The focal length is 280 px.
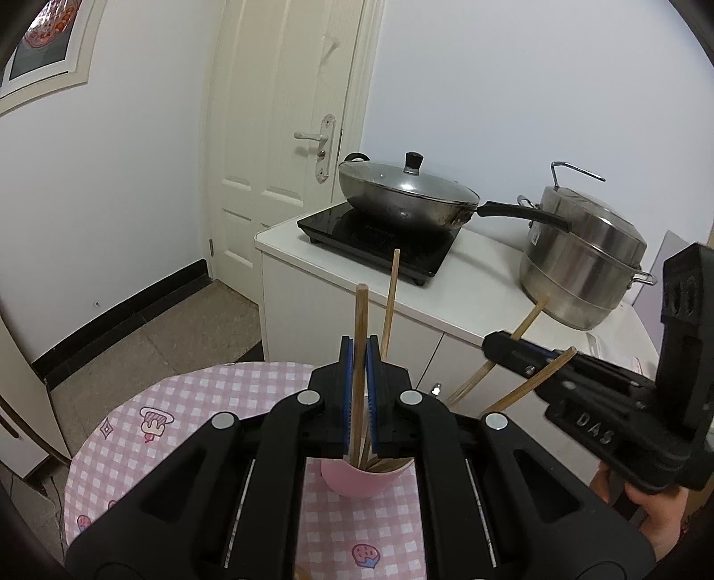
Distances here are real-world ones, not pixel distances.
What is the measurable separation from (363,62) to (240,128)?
2.172 ft

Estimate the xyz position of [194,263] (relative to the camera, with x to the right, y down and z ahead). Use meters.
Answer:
(-1.042, -0.071, 1.524)

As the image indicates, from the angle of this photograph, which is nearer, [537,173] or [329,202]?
[537,173]

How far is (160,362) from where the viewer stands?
101.2 centimetres

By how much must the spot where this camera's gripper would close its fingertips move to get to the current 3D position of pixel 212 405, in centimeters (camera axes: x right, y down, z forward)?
(-18.6, 13.0, 15.5)

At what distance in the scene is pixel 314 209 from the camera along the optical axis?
41.20 inches

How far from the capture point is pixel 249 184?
1.169m

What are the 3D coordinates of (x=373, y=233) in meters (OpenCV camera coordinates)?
(0.028, -0.082, 0.539)

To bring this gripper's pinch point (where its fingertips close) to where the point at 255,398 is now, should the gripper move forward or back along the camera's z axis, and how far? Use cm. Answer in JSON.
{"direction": "forward", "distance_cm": 18.2}

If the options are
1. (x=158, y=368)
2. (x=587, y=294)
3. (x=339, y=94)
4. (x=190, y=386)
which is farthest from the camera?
(x=158, y=368)

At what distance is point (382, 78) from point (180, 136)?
43.00 inches

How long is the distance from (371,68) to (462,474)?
3.177ft

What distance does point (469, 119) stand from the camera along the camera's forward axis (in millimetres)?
656

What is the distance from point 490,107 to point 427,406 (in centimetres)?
82.1

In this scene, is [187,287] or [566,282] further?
[187,287]

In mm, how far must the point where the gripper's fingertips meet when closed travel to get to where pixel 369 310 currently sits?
333

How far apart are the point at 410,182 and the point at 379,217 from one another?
109 millimetres

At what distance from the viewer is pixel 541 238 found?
45.7 cm

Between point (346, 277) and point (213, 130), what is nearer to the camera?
point (346, 277)

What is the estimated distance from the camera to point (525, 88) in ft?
1.749

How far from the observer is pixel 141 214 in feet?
3.543

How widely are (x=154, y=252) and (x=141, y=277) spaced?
0.551 feet

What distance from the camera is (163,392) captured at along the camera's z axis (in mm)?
276

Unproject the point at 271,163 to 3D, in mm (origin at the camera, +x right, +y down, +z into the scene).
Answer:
(-371, -472, 1055)

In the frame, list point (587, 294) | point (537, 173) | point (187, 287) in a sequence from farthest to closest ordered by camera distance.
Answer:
point (187, 287)
point (537, 173)
point (587, 294)

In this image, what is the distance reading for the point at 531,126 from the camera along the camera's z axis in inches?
22.70

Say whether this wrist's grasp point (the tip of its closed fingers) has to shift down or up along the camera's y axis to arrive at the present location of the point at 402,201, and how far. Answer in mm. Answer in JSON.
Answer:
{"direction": "up", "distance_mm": 165}
